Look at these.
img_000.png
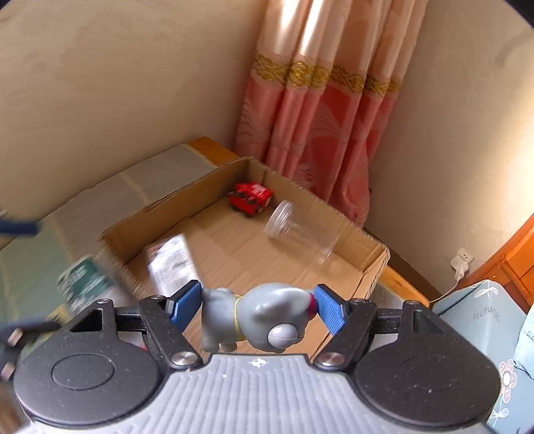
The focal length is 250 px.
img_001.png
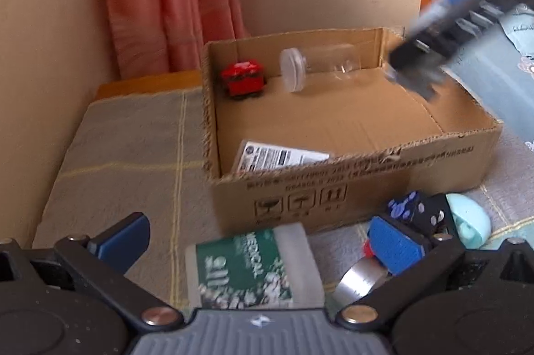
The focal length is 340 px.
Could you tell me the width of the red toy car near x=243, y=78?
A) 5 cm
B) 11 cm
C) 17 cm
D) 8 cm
A)
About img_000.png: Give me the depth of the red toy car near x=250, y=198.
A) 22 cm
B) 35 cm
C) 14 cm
B)
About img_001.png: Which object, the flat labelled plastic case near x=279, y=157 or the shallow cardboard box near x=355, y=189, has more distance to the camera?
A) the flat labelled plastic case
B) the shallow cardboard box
A)
